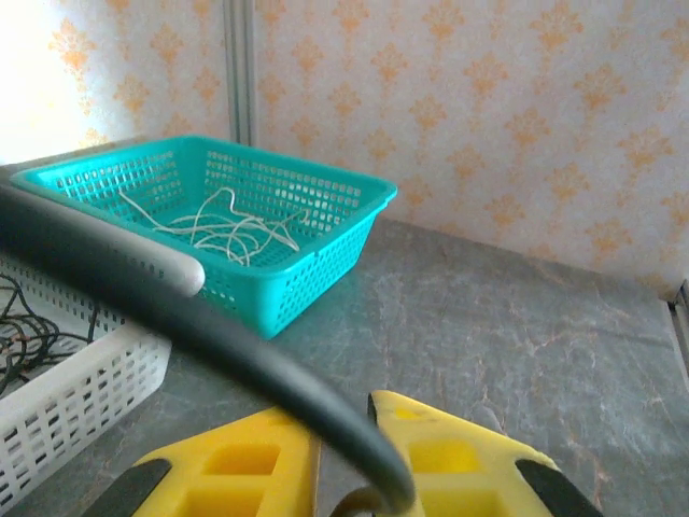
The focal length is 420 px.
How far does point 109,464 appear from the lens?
283mm

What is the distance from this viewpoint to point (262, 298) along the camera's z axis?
339 mm

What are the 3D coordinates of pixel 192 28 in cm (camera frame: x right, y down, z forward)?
(-22.5, -35.4, 64.3)

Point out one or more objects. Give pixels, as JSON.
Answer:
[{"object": "teal basket", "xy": [323, 253]}]

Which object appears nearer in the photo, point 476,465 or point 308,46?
point 476,465

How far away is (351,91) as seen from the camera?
26.56 inches

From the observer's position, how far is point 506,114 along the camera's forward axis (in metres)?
0.585

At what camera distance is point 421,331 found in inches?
16.99

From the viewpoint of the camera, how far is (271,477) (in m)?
0.060

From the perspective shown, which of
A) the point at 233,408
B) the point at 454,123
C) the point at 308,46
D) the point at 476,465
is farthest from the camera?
the point at 308,46

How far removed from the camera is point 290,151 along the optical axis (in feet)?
2.553

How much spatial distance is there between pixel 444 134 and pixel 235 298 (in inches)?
17.12

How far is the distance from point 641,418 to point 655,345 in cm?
12.4

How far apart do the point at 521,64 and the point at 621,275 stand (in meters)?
0.326

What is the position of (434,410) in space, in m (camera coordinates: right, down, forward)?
(0.018, 0.029, 0.081)

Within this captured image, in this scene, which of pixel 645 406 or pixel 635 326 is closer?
pixel 645 406

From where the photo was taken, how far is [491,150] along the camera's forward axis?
612mm

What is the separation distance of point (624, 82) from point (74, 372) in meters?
0.629
